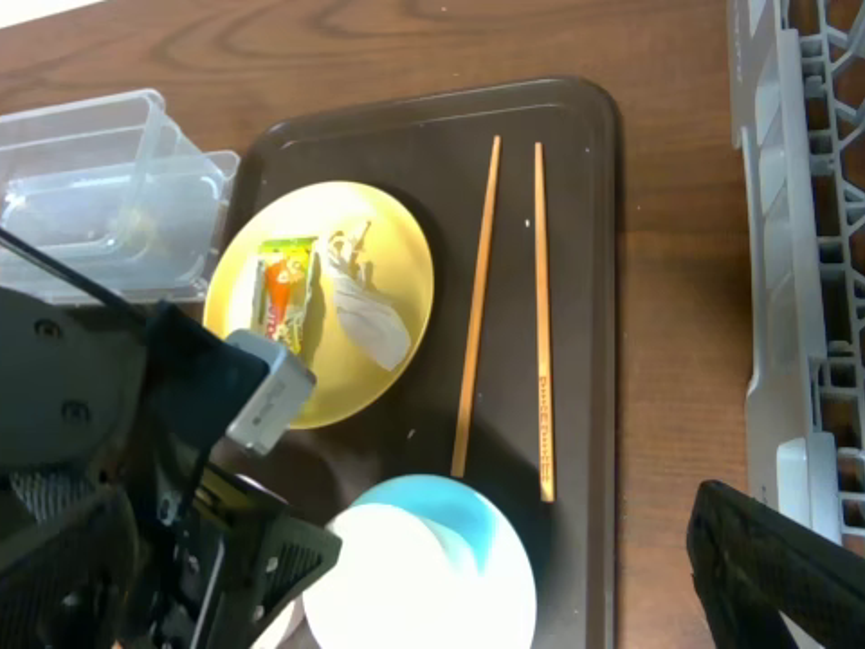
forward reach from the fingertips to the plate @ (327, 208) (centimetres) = 36.8
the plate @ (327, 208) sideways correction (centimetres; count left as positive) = 5.8
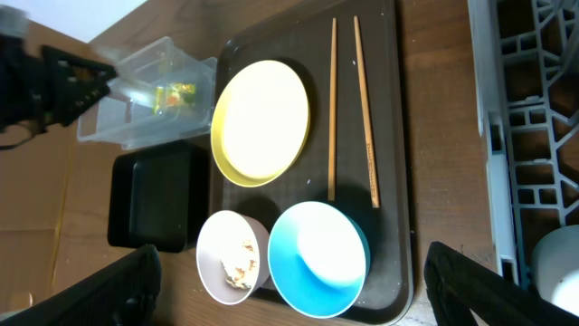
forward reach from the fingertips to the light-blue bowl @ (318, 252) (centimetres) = 20.7
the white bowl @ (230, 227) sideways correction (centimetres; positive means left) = 8.2
